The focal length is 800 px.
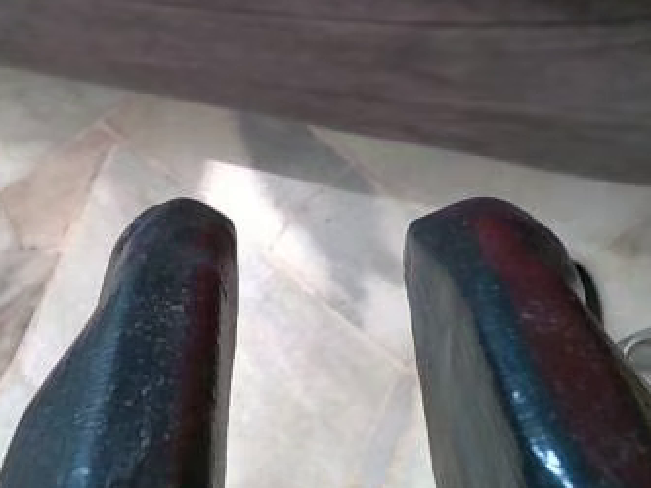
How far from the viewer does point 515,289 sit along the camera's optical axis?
73 millimetres

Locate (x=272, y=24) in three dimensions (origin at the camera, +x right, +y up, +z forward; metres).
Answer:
(-0.018, 0.076, 0.268)

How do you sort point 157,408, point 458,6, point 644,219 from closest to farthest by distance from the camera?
point 157,408 < point 458,6 < point 644,219

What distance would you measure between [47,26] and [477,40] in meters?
0.18

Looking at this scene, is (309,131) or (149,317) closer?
(149,317)

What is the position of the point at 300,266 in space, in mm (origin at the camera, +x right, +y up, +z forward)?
(-22, -19, 681)

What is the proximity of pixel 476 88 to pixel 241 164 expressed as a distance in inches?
17.41

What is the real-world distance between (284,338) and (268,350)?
0.02 metres

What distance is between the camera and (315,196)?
68.0 centimetres

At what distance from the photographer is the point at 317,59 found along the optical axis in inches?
11.05

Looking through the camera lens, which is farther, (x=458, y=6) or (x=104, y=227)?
(x=104, y=227)

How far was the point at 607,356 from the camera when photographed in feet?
0.22

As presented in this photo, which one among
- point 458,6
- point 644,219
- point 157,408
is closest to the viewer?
point 157,408

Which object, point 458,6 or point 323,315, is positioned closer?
point 458,6

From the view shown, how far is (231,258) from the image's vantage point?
8.9 centimetres

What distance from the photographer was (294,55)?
28.2cm

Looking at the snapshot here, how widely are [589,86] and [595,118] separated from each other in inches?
0.53

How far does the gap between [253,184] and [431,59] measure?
1.439 feet

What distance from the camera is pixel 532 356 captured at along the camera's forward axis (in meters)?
0.07

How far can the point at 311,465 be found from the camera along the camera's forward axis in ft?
2.21

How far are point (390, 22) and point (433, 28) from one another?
0.01 metres

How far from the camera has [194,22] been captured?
28.0 centimetres

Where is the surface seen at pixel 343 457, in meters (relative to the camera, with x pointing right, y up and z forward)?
(0.013, -0.176, 0.670)
